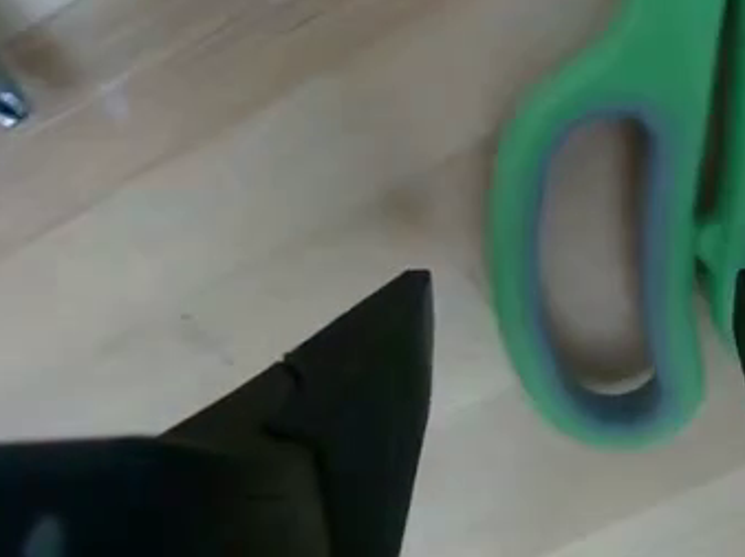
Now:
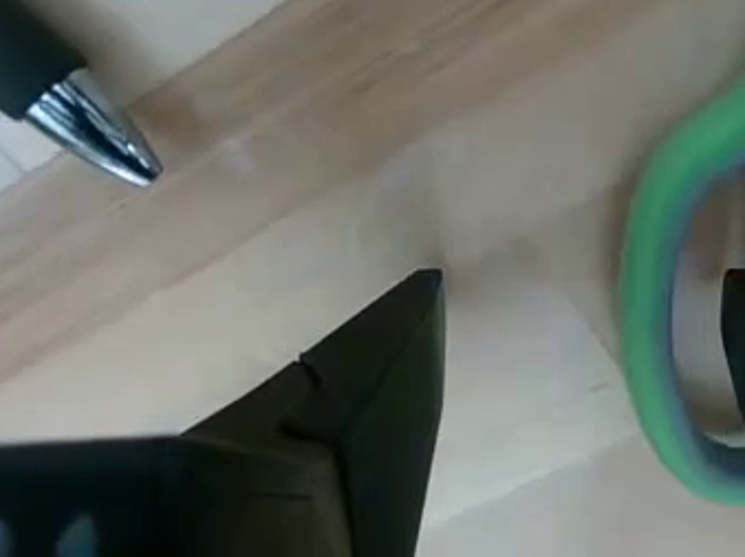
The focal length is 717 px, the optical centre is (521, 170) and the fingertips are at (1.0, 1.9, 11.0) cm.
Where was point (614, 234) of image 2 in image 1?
[482, 187]
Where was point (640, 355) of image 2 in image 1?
[511, 306]
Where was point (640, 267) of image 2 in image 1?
[506, 220]
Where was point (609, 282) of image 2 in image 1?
[480, 234]
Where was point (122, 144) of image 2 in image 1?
out of view
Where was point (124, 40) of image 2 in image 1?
out of view
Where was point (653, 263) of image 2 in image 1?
[519, 216]
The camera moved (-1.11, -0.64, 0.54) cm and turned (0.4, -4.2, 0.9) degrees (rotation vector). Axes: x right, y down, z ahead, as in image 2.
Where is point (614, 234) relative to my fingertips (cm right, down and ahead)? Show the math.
Same point in image 1: (482, 187)
Lens distortion: small
Without the rotation = (482, 187) rotated by (-0.4, 4.2, -0.9) degrees = (535, 192)
Parallax in x = 535 - 614 = -79 px
Pixels from centre = 535 - 521 = 14 px
Depth = (focal length * move right - pixels from centre * move ahead) / parallax = (717 * (-1.11) - 14 * 0.54) / (-79) = (-795.87 - 7.56) / (-79) = -803.43 / (-79) = 10.2 cm
Right of the camera = (x - centre x) * depth / focal length = (614 - 521) * 10.2 / 717 = 1.3 cm
Down from the camera = (y - centre y) * depth / focal length = (234 - 170) * 10.2 / 717 = 0.9 cm
From the fingertips = (right, down, depth) - fingertips = (1.3, 0.9, 10.2) - (1.0, 1.9, 11.0) = (0.3, -1.0, -0.8) cm
Between the fingers? maybe
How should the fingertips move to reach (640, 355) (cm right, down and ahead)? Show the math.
Same point in image 1: (511, 306)
Lens distortion: small
Without the rotation = (511, 306) rotated by (-0.4, 4.2, -0.9) degrees = (566, 311)
Parallax in x = 566 - 640 = -74 px
Pixels from centre = 566 - 521 = 45 px
Depth = (focal length * move right - pixels from centre * move ahead) / parallax = (717 * (-1.11) - 45 * 0.54) / (-74) = (-795.87 - 24.3) / (-74) = -820.17 / (-74) = 11.1 cm
Right of the camera = (x - centre x) * depth / focal length = (640 - 521) * 11.1 / 717 = 1.8 cm
Down from the camera = (y - centre y) * depth / focal length = (355 - 170) * 11.1 / 717 = 2.9 cm
From the fingertips = (right, down, depth) - fingertips = (1.8, 2.9, 11.1) - (1.0, 1.9, 11.0) = (0.8, 1.0, 0.1) cm
Between the fingers? yes
